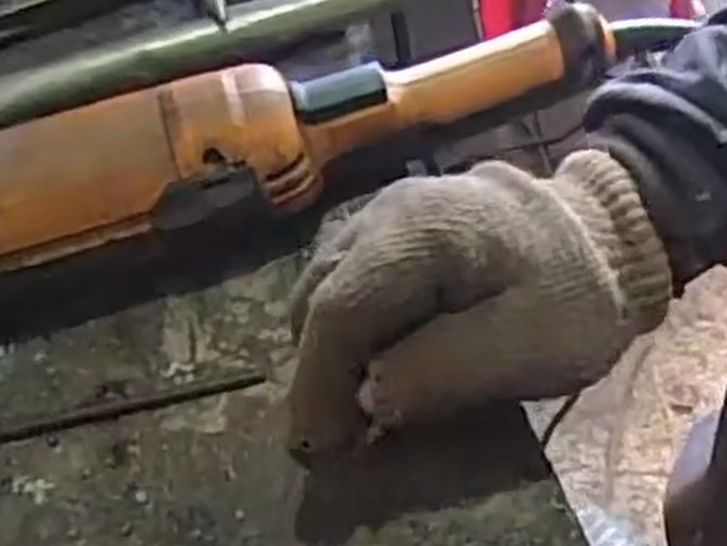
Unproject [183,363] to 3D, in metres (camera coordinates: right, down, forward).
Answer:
(-0.070, 0.035, 0.388)

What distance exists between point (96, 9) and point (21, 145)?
138 mm

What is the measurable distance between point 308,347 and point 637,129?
134 millimetres

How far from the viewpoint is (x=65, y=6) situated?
0.470 meters

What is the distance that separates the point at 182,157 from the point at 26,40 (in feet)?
0.536

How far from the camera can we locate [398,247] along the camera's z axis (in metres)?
0.293

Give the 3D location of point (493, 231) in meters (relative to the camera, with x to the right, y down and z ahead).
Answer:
(0.039, -0.013, 0.294)

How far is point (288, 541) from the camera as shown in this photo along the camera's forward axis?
0.351 metres

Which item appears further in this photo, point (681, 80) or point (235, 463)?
point (235, 463)

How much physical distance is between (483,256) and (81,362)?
0.184 meters

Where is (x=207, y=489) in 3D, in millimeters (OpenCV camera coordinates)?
(-57, 79, 364)

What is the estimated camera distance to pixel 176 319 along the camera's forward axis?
0.399m

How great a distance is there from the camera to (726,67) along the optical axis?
321mm

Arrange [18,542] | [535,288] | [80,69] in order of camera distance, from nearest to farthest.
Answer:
1. [535,288]
2. [18,542]
3. [80,69]

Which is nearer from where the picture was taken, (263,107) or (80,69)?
(263,107)

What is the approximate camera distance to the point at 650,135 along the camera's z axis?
324 millimetres

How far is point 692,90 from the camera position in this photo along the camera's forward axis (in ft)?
1.040

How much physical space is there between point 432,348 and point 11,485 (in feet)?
0.597

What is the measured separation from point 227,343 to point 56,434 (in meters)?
0.073

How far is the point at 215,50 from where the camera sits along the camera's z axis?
443 mm

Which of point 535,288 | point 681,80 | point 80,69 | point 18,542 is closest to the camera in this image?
point 535,288

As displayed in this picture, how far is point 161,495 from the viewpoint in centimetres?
36.5

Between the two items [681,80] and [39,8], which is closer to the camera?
[681,80]
